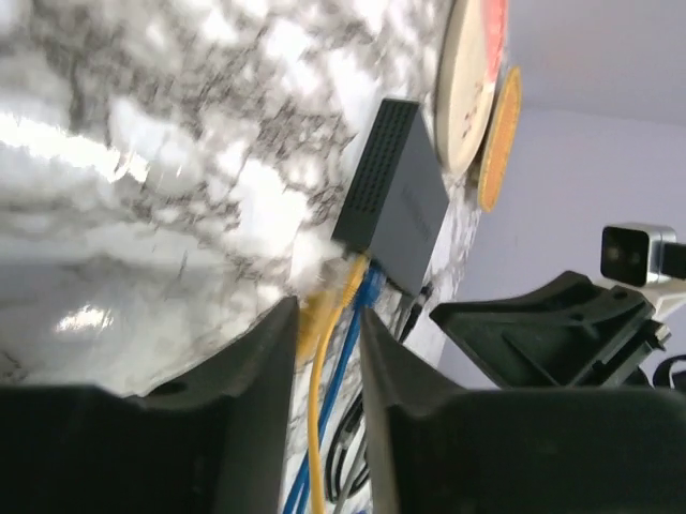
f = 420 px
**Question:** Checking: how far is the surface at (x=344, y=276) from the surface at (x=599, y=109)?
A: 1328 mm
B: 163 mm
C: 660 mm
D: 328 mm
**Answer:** C

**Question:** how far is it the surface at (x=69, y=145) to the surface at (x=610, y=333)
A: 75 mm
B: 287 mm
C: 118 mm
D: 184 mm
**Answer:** B

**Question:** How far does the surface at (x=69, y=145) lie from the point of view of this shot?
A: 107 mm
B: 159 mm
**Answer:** A

